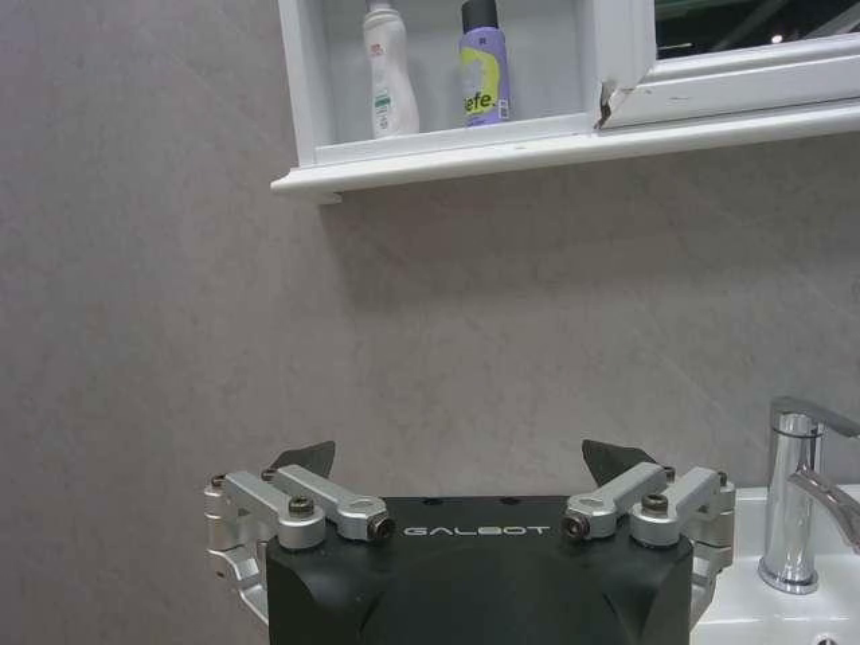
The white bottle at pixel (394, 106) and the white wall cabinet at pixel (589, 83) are 18 centimetres apart.
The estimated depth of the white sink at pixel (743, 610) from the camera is 50 centimetres.
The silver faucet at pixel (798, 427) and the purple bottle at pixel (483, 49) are 46 centimetres apart.
